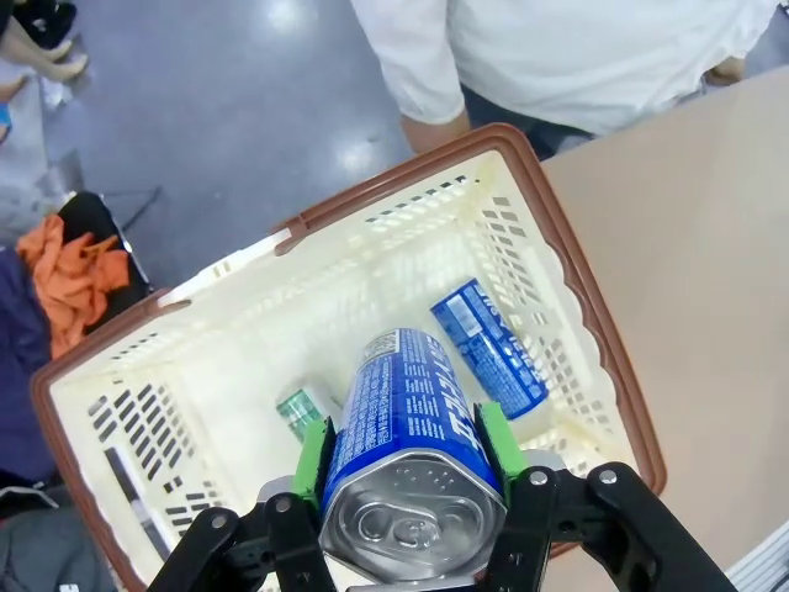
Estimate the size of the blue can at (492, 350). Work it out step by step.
Physical size ≈ 12.4 cm
Edge pixels: (454, 293), (531, 409)
Size in pixels = √((531 - 454)² + (409 - 293)²) = 139 px
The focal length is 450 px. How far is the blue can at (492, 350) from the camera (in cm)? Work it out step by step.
Depth = focal length × physical size / size in pixels = 450 × 12.4 / 139 = 40.1 cm
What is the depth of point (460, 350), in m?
0.397
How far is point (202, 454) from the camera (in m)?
0.430
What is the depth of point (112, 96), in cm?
122.6
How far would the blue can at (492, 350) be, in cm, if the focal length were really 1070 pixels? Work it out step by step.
Depth = focal length × physical size / size in pixels = 1070 × 12.4 / 139 = 95.5 cm
